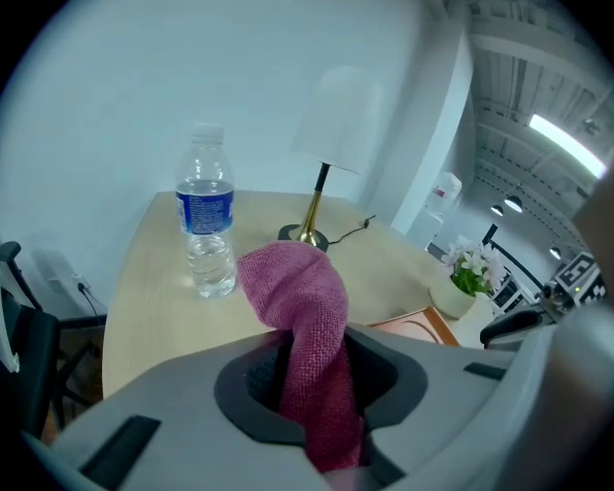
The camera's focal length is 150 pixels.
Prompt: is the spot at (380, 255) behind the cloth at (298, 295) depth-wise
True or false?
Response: True.

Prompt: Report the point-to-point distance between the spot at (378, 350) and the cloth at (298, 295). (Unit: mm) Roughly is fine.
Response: Just about 52 mm.

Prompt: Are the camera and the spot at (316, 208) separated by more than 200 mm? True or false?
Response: True.

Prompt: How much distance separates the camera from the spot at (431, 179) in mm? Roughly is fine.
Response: Estimated at 1035 mm.

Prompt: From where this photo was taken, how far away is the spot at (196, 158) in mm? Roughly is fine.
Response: 120 mm or so.

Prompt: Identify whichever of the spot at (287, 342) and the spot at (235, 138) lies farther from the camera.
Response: The spot at (235, 138) is the farther one.

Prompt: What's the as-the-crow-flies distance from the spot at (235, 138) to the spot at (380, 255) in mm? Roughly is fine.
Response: Approximately 669 mm.

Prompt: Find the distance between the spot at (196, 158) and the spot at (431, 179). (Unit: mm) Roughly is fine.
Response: They're about 1549 mm apart.

